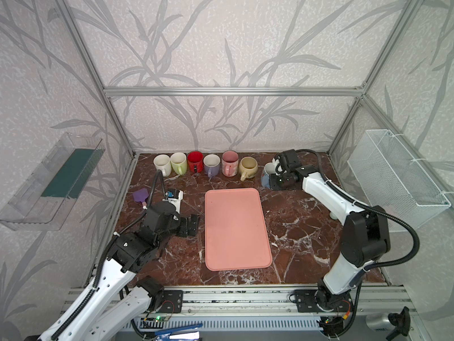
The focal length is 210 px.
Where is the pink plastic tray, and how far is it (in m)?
(235, 227), 0.932 m
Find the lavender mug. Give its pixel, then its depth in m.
(212, 162), 1.123 m
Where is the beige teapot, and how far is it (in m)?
(248, 166), 1.108 m
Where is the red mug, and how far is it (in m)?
(195, 158), 1.098 m
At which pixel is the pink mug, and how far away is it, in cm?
(229, 161), 103.1 cm
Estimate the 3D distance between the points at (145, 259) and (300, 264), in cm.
63.7
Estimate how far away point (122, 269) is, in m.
0.449
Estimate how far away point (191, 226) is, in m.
0.646
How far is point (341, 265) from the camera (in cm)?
57.0
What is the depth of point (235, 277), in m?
0.811
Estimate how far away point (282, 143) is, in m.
1.252
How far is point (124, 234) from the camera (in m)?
0.511
